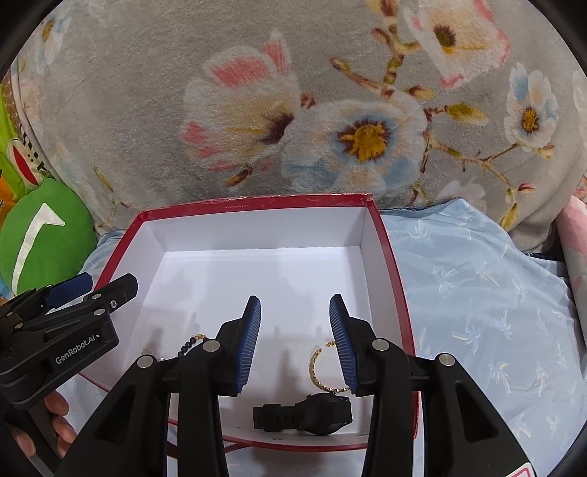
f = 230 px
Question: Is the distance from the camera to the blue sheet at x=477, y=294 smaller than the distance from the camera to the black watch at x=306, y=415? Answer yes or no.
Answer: No.

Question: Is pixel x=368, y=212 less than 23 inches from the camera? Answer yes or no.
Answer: Yes.

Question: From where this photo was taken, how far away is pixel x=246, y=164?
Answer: 12.6 inches.

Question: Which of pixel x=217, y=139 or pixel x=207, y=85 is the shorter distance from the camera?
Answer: Pixel x=207, y=85.

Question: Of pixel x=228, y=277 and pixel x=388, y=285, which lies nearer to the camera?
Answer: Pixel x=388, y=285.

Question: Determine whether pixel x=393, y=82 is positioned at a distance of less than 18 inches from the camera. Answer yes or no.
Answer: Yes.

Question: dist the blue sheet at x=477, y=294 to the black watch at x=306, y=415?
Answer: 11.2 inches.

